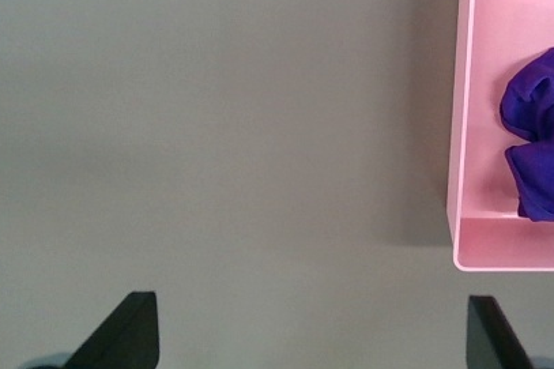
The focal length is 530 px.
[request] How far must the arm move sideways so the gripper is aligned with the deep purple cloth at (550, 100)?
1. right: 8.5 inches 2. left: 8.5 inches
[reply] 1.
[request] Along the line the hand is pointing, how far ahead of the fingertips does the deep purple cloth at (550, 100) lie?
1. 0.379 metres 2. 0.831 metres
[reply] 1.
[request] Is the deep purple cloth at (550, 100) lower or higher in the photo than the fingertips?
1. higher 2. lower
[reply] 1.
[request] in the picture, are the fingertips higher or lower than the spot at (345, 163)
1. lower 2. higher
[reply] 1.
